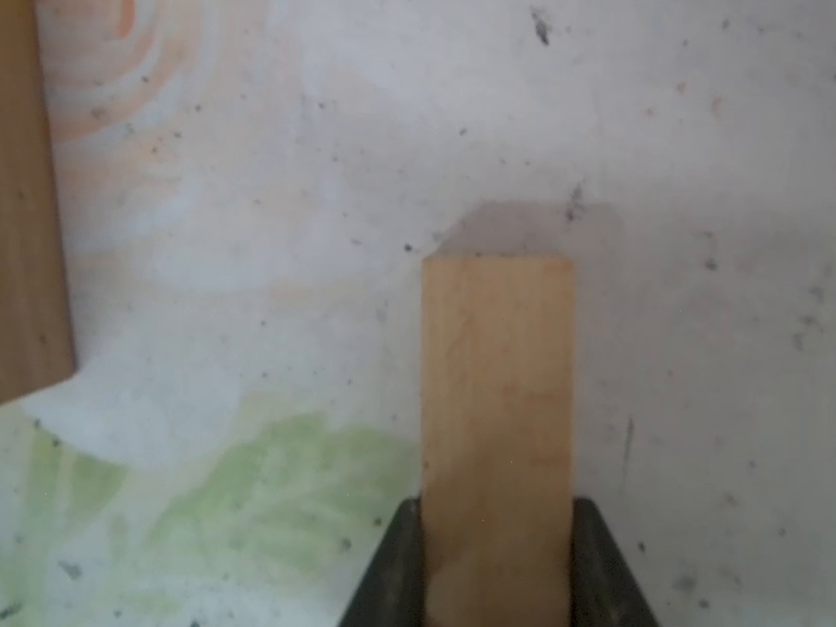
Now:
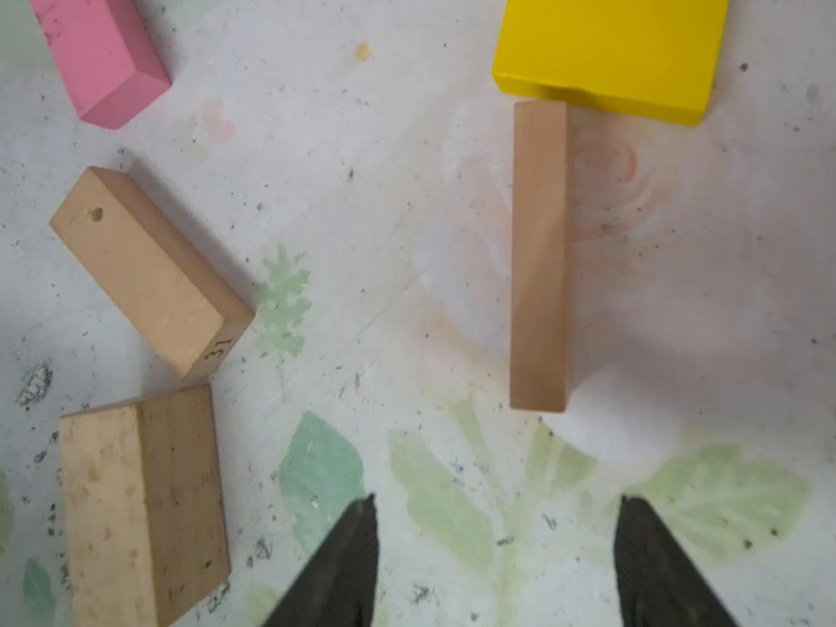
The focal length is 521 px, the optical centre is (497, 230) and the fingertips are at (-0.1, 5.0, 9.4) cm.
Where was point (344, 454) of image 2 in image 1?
out of view
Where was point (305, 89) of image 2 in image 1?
out of view
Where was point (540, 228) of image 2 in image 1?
out of view
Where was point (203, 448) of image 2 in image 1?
out of view
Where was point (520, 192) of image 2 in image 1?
out of view
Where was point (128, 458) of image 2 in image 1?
out of view
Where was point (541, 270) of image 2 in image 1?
out of view
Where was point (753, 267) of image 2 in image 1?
[317, 150]
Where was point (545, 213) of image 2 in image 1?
out of view
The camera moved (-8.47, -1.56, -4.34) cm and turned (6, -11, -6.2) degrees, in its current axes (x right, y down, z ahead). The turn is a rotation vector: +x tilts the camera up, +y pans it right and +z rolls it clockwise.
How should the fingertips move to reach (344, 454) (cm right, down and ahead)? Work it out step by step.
In image 1: out of view, so can't triangulate
Depth by eye ≈ 16.6 cm
Right of the camera ≈ -4.9 cm
Down from the camera ≈ 6.6 cm
Offset = (right, down, depth) - fingertips = (-4.9, 6.6, 16.6) - (-0.1, 5.0, 9.4) = (-4.8, 1.6, 7.2) cm
Would the fingertips close on that exact spot? no
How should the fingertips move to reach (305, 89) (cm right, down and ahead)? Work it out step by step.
In image 1: out of view, so can't triangulate
Depth by eye ≈ 17.9 cm
Right of the camera ≈ -6.6 cm
Down from the camera ≈ -4.6 cm
Offset = (right, down, depth) - fingertips = (-6.6, -4.6, 17.9) - (-0.1, 5.0, 9.4) = (-6.5, -9.6, 8.5) cm
Would the fingertips close on that exact spot? no
